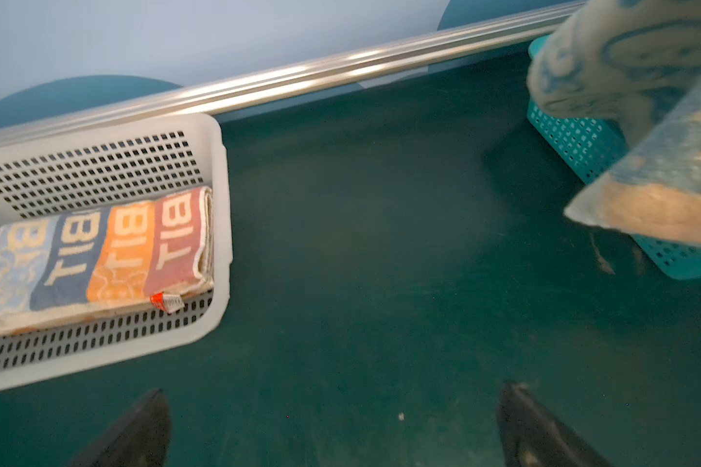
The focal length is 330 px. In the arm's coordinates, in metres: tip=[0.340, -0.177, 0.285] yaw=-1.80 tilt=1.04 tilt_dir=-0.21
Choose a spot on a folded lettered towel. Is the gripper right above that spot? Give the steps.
Folded lettered towel: pixel (96, 253)
Where the gripper would land: (337, 407)
Error right in the image: about -0.271 m
Error up in the image: about 0.140 m
Image right, in the arm's axes = (cos(yaw), sin(yaw)) = (cos(-1.80), sin(-1.80)) = (-0.227, -0.974)
Image up, in the arm's axes = (-sin(yaw), cos(yaw)) = (0.974, -0.227)
Move = error right * image right + error up * image up = -0.271 * (-0.227, -0.974) + 0.140 * (0.974, -0.227) = (0.198, 0.232) m
Target = tip + move = (0.340, -0.177) + (0.198, 0.232) = (0.538, 0.055) m
Distance to move = sqrt(0.198^2 + 0.232^2) = 0.305 m
Lined up (within 0.02 m)? 0.305 >= 0.02, so no
